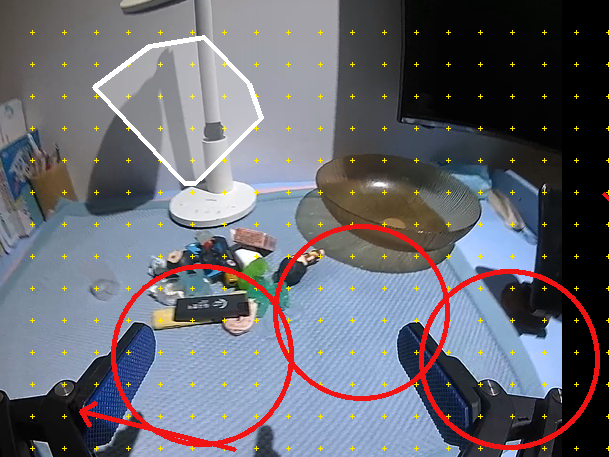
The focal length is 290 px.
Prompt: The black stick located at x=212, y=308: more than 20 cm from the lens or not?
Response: yes

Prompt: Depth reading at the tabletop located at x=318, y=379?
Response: The tabletop located at x=318, y=379 sits about 24.0 cm away.

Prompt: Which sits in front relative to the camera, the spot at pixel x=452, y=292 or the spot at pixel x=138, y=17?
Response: Going with the spot at pixel x=452, y=292.

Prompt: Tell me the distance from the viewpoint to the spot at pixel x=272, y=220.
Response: Around 46.6 cm.

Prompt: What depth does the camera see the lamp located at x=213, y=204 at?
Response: 48.3 cm or so.

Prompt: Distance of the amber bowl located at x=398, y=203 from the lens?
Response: The depth is 49.7 cm.

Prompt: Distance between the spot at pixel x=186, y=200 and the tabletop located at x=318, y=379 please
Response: Roughly 38.0 cm in a straight line.

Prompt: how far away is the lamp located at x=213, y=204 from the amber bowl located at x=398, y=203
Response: 32.9 cm

